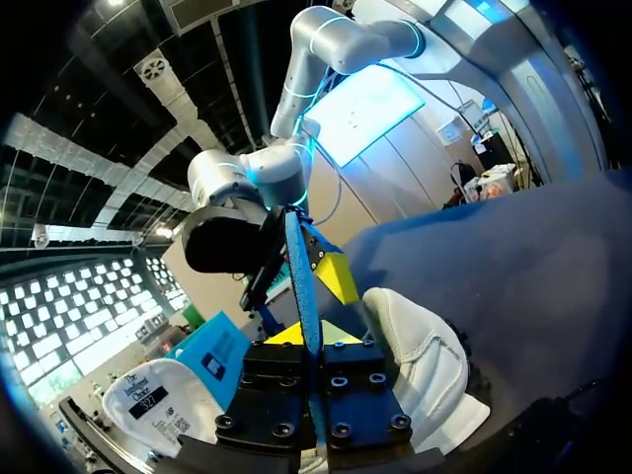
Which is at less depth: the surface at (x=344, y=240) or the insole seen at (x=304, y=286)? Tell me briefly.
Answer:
I'd say the insole seen at (x=304, y=286).
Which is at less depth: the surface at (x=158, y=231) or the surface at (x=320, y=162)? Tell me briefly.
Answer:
I'd say the surface at (x=320, y=162).
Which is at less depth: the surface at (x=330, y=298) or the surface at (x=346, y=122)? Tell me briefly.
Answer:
I'd say the surface at (x=330, y=298).
